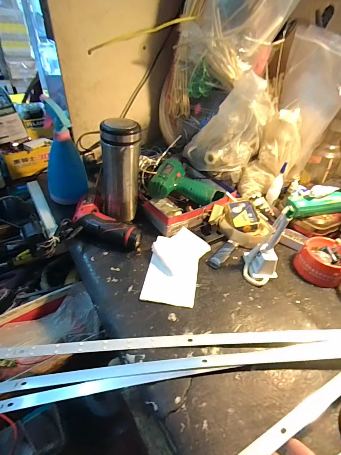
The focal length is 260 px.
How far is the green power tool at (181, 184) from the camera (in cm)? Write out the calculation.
Opposite edges: (161, 163), (216, 201)
Real size parallel to the image plane ≈ 14.8 cm
Apparent size = sqrt((216 - 161)^2 + (201 - 163)^2) = 67 px
Depth = focal length * real size / apparent size = 260 * 14.8 / 67 = 57.4 cm
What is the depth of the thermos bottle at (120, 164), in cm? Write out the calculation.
Opposite edges: (120, 118), (120, 221)
Real size parallel to the image plane ≈ 20.2 cm
Apparent size = 221 - 118 = 103 px
Depth = focal length * real size / apparent size = 260 * 20.2 / 103 = 51.0 cm
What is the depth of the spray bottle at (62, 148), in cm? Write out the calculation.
Opposite edges: (52, 99), (57, 203)
Real size parallel to the image plane ≈ 21.5 cm
Apparent size = sqrt((57 - 52)^2 + (203 - 99)^2) = 104 px
Depth = focal length * real size / apparent size = 260 * 21.5 / 104 = 53.8 cm
